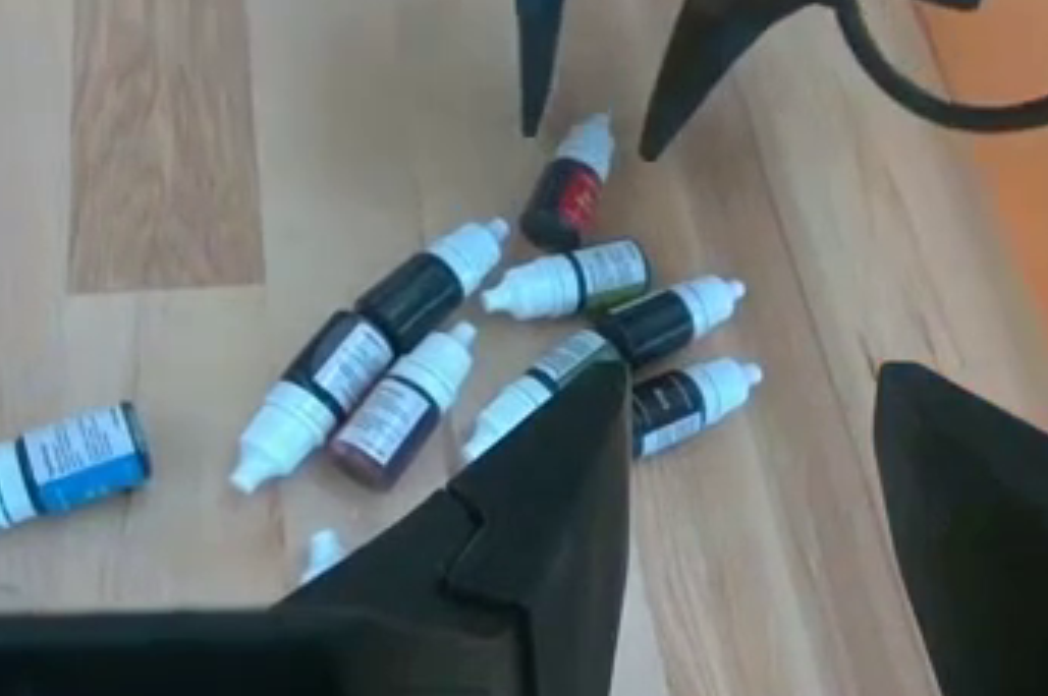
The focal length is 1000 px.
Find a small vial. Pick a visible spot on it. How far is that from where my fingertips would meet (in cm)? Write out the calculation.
Where the fingertips would meet: at (755, 396), depth ≈ 10.9 cm
Small vial: at (68, 465), depth ≈ 21.1 cm
Ahead = object depth - fingertip depth = 21.1 - 10.9 = 10.2 cm
Right of the fingertips ≈ -13.7 cm
Down from the fingertips ≈ 3.3 cm
Distance = √(ahead² + right² + down²) = √(10.2² + (-13.7)² + 3.3²) = 17.4 cm
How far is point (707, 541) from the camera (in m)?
0.274
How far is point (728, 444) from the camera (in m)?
0.291
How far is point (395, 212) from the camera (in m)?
0.288
